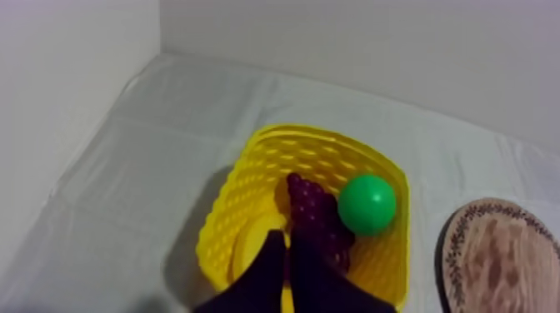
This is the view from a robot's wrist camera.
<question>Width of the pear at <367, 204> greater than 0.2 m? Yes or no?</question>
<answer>no</answer>
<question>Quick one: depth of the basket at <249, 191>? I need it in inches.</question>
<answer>~15.1 in</answer>
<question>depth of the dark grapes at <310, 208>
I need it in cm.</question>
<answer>~37.5 cm</answer>
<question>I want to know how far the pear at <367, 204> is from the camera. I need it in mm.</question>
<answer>~334 mm</answer>
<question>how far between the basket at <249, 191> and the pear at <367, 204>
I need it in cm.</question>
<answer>~14.0 cm</answer>
